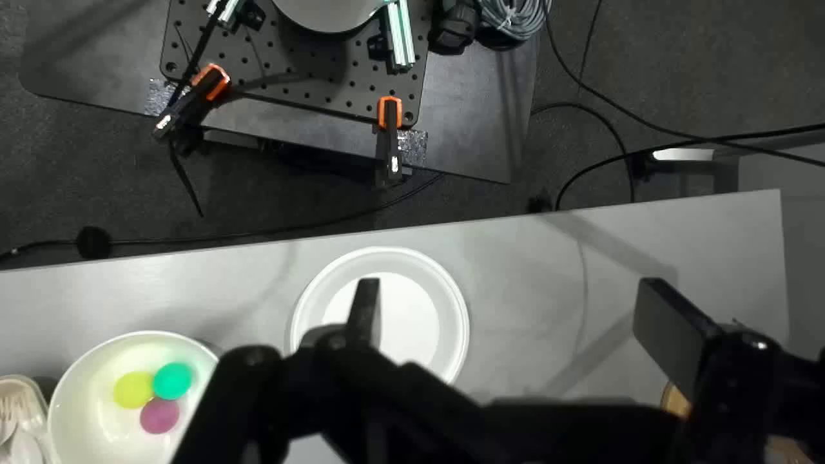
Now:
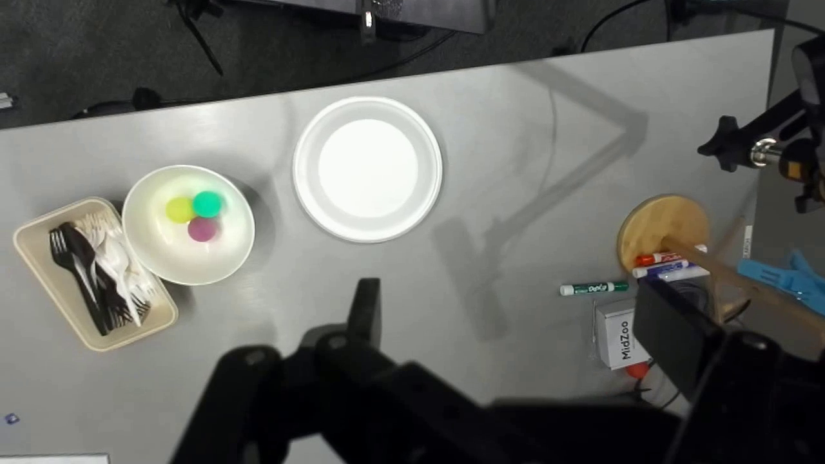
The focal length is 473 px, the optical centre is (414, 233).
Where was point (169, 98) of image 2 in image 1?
[121, 239]
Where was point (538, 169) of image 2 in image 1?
[571, 328]
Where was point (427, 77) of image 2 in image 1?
[450, 226]
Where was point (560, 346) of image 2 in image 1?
out of view
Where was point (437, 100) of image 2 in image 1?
[461, 253]
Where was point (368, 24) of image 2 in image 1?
[394, 169]
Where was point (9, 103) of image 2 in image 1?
out of view
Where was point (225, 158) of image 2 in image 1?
[204, 319]
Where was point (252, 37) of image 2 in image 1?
[224, 178]
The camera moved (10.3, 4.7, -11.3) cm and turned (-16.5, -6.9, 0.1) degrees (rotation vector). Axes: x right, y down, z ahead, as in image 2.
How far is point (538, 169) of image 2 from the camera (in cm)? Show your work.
Match in image 1: (571, 328)
Lens distortion: small
With the camera's turn undone = (571, 328) rotated by (16.5, 6.9, -0.1) degrees = (634, 191)
Shift in x = 634 - 538 = 96 px
Pixels from centre = 634 - 414 = 220 px
Depth = (focal length * move right - pixels from centre * move ahead) / shift = (473 * 10.3 - 220 * (-11.3)) / 96 = (4871.9 - (-2486)) / 96 = 7357.9 / 96 = 76.6 cm
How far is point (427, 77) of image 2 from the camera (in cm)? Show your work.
Match in image 1: (450, 226)
Lens distortion: small
With the camera's turn undone = (450, 226) rotated by (16.5, 6.9, -0.1) degrees = (512, 84)
Shift in x = 512 - 427 = 85 px
Pixels from centre = 512 - 414 = 98 px
Depth = (focal length * move right - pixels from centre * move ahead) / shift = (473 * 10.3 - 98 * (-11.3)) / 85 = (4871.9 - (-1107.4)) / 85 = 5979.3 / 85 = 70.3 cm
